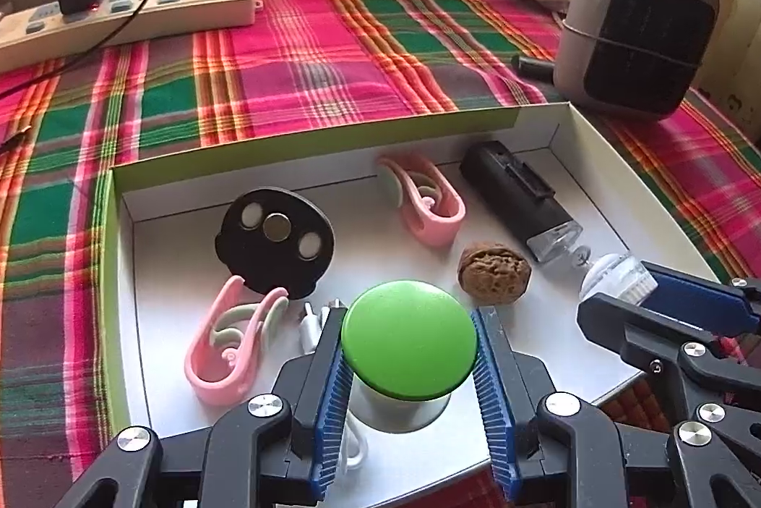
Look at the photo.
- camera depth of the green domed lid: 10.3 cm
- width of the green domed lid in scene: 3.2 cm
